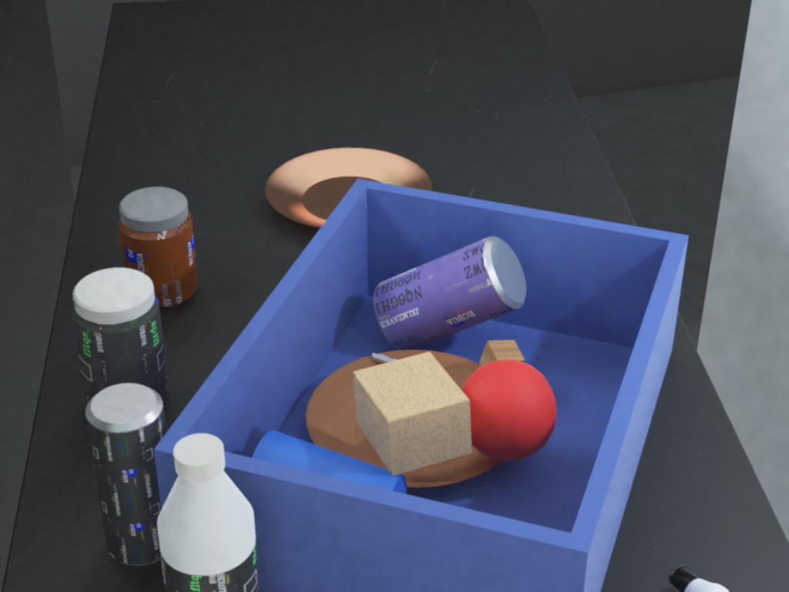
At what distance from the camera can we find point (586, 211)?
4.687ft

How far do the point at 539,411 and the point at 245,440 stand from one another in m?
0.227

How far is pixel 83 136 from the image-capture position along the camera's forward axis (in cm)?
340.8

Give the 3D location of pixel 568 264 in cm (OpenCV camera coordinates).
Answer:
(15.3, -2.7, 119.8)

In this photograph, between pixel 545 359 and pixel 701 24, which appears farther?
pixel 701 24

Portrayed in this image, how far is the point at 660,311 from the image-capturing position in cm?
106.4

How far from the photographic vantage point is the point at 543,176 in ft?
4.895

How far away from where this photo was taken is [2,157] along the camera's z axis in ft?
5.066

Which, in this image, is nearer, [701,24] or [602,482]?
[602,482]

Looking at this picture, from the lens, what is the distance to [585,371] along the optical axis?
3.914 ft

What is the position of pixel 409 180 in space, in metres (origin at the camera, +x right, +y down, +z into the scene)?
(0.016, -0.123, 1.457)

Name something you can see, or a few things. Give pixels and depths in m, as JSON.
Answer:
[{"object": "box", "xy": [412, 413], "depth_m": 0.972}]

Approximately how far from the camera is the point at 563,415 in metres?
1.142

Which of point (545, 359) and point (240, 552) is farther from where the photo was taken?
point (545, 359)

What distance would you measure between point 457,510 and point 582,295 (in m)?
0.383

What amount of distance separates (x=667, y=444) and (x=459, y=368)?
185 mm

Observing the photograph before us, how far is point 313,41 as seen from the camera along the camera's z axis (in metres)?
1.794

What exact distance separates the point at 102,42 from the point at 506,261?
7.702 feet
